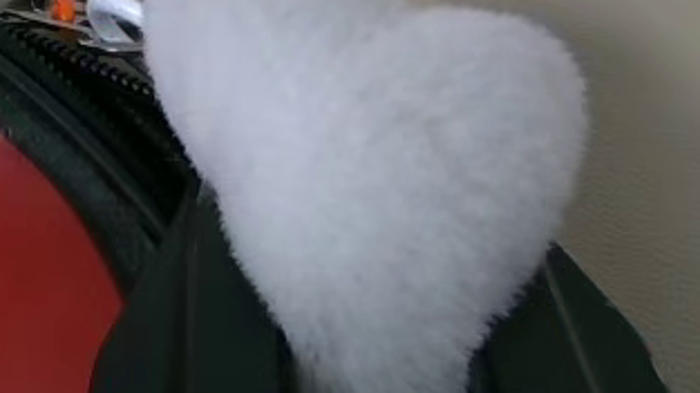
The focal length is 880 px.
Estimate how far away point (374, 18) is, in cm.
6.7
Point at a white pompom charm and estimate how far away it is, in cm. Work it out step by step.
Pixel: (361, 103)
Edge pixels: (234, 250), (589, 126)
Span in the image = sqrt((589 - 234)^2 + (250 - 126)^2) = 376 px
Physical span: about 2.8 cm
Distance = focal length * physical span / span in the image = 880 * 2.8 / 376 = 6.6 cm
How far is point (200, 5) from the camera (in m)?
0.075
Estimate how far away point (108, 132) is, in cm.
11.1
